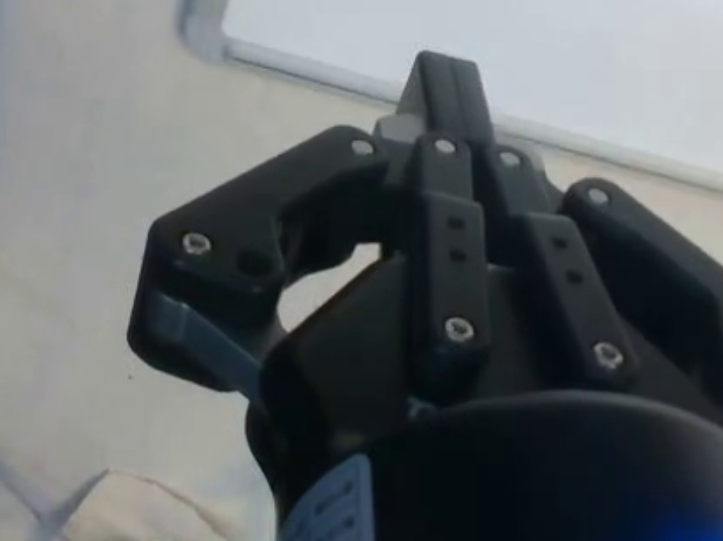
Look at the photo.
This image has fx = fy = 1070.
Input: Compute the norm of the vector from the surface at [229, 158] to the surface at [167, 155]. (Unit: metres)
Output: Approx. 0.035 m.
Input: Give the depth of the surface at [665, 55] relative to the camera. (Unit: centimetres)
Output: Approx. 54.5 cm.
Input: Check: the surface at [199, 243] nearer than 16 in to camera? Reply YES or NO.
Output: YES.
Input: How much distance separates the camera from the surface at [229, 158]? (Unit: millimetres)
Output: Approx. 601 mm.
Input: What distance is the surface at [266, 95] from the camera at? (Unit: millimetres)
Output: Approx. 571 mm.
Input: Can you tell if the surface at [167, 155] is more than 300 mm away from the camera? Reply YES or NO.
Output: YES.
